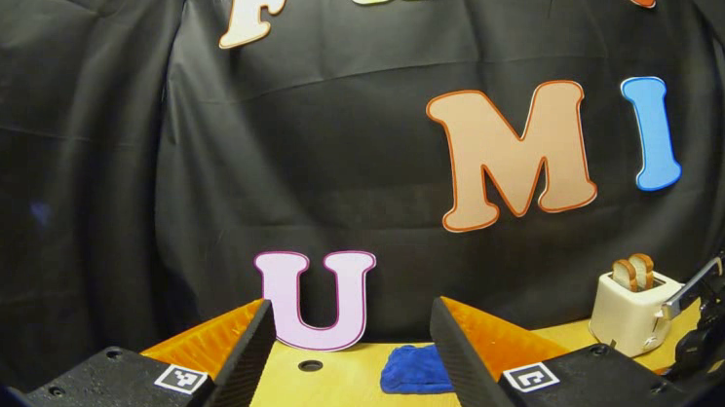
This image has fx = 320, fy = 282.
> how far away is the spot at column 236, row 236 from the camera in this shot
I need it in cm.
72.6
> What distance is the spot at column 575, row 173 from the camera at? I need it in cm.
52.8
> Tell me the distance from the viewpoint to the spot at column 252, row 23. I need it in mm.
689
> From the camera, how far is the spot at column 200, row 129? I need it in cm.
71.8
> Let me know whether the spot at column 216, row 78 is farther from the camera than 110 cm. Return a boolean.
false
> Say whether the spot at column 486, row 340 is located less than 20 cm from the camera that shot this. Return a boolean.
true
